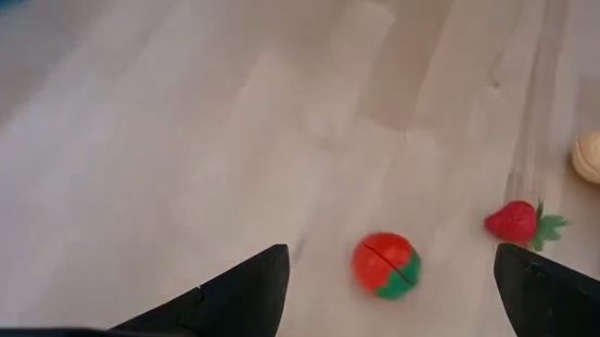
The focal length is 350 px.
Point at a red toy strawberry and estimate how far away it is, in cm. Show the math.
Position in the image: (519, 225)
Edges: (495, 213), (559, 232)
Size in pixels = sqrt((559 - 495)^2 + (232 - 213)^2) = 67 px
Physical size: about 4.6 cm
Depth = focal length * physical size / size in pixels = 350 * 4.6 / 67 = 24.0 cm
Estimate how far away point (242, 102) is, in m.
0.287
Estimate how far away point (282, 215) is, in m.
0.259
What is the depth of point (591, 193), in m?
0.295
